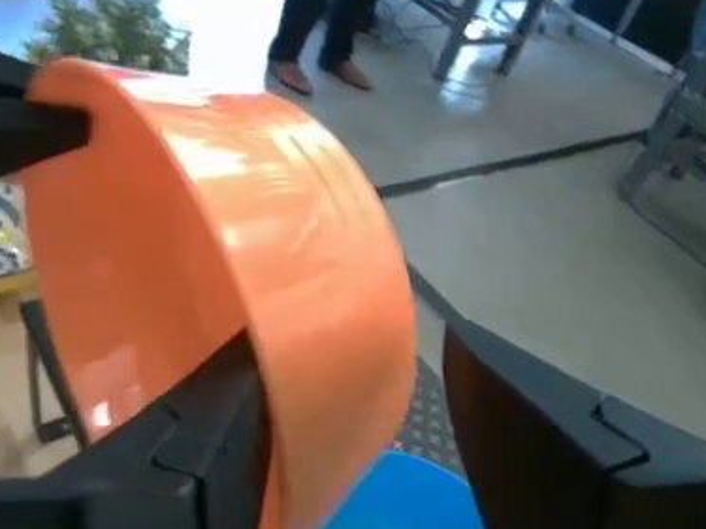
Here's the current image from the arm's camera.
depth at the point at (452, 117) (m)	3.25
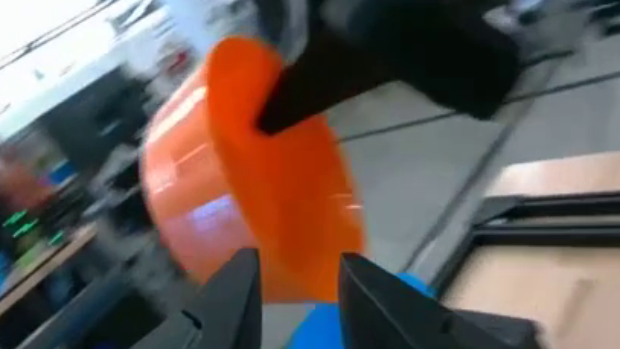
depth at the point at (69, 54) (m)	3.30
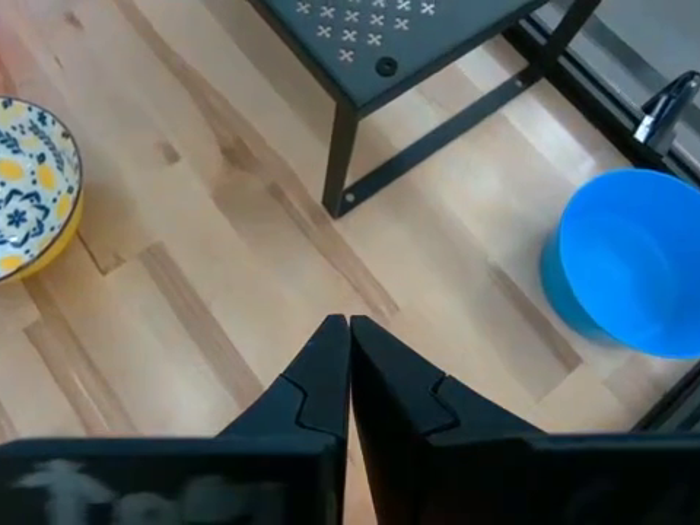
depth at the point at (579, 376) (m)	0.32
